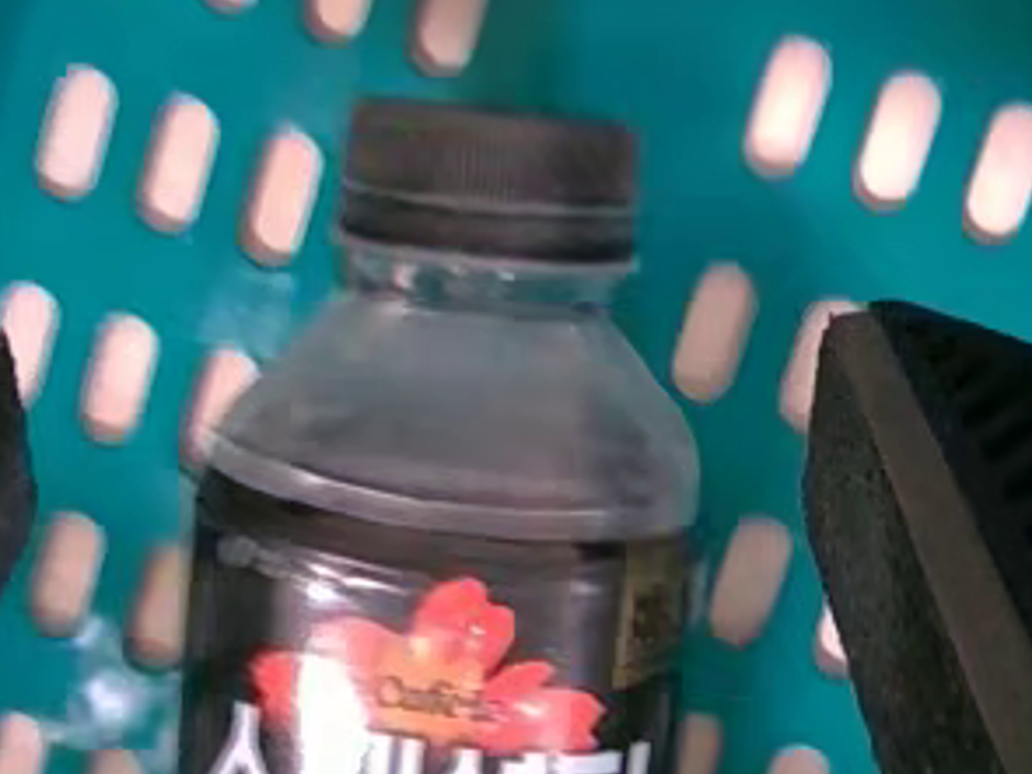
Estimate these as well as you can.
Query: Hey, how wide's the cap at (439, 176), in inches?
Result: 0.7 inches
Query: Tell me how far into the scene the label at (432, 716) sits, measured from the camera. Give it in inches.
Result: 6.1 inches
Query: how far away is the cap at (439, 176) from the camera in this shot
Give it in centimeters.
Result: 16.5 centimeters
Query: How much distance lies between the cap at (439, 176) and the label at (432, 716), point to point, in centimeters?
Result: 6.2 centimeters
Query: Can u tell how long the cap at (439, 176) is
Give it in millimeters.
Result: 36 millimeters
